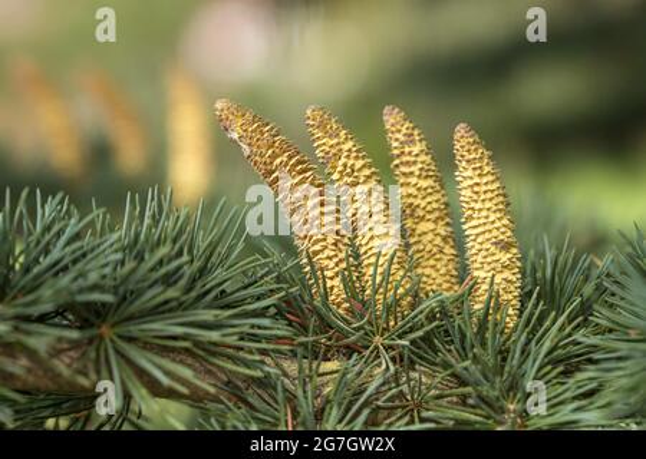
Need the farther of the blurred yellow cone in background @ (188, 139) and the spot at (165, 322) from the camera.
=> the blurred yellow cone in background @ (188, 139)
In terms of depth, which comes first from the camera: the spot at (91, 185) or the spot at (402, 350)?
=> the spot at (402, 350)
Find the distance between the spot at (0, 270) and the camera. (Unit: cm)
=> 26.5 cm
how far is the blurred yellow cone in background @ (188, 139) from the spot at (165, 322) in real life
(Unit: cm)
=> 26.7 cm
Quick check: how far is the spot at (91, 185) from the spot at (0, 270) in cm?
=> 21.8 cm
